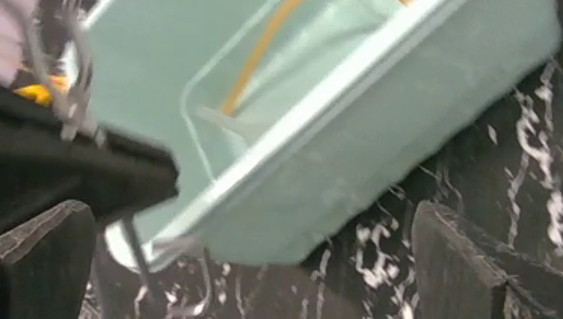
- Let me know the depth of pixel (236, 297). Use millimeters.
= 501
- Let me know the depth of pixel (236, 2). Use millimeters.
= 497
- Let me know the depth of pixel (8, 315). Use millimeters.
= 103
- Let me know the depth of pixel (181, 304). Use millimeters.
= 534
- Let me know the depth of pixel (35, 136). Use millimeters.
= 219
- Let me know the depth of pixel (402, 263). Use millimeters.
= 423
